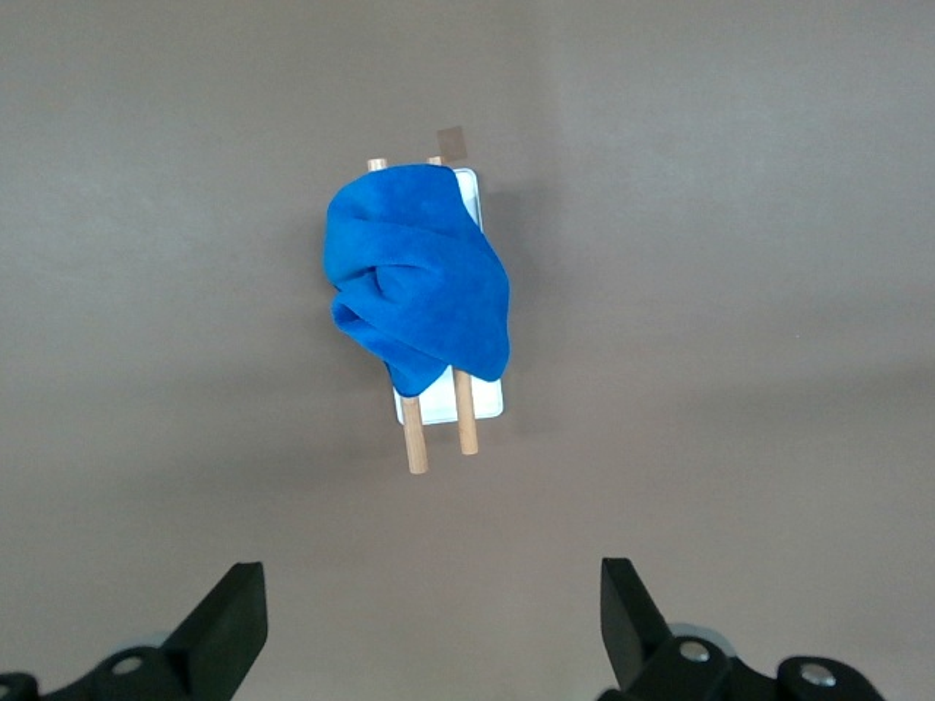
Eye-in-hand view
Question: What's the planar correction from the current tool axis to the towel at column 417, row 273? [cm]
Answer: left 2.9 cm and up 10.0 cm

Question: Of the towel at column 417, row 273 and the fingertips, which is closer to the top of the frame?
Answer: the towel at column 417, row 273

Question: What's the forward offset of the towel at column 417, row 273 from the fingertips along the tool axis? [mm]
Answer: 244 mm

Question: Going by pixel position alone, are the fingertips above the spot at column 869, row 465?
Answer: no

